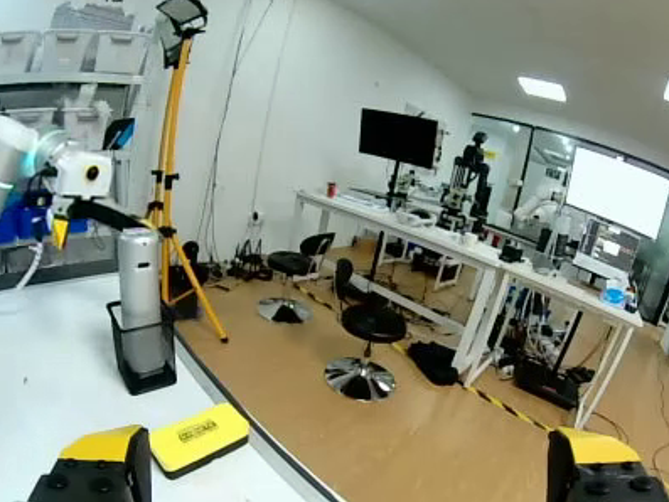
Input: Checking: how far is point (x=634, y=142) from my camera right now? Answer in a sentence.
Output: Seen from the camera, point (x=634, y=142) lies at a depth of 3691 mm.
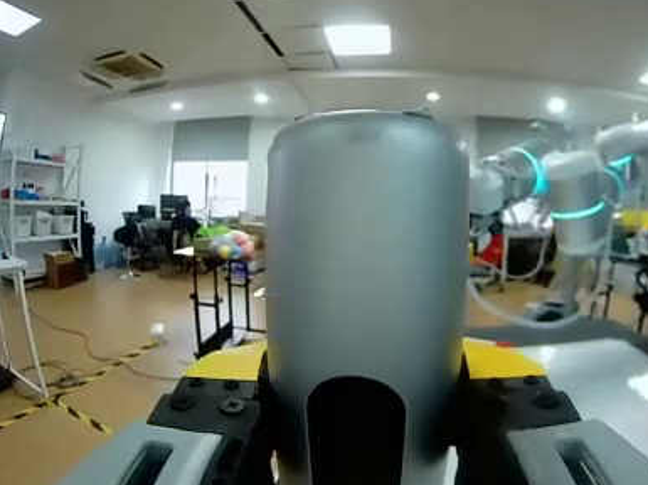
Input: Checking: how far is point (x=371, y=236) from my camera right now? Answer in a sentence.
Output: Seen from the camera, point (x=371, y=236) lies at a depth of 71 mm.
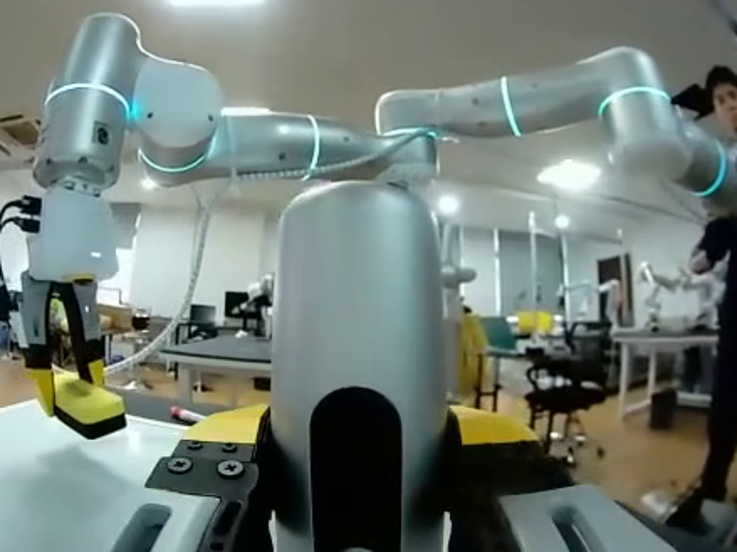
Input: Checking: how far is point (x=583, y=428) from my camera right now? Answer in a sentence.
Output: Seen from the camera, point (x=583, y=428) lies at a depth of 2365 mm.
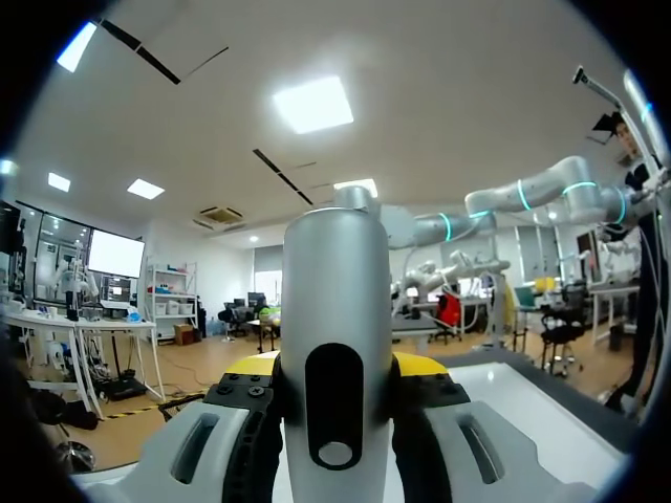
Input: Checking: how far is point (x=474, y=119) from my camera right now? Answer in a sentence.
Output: Seen from the camera, point (x=474, y=119) lies at a depth of 1692 mm.
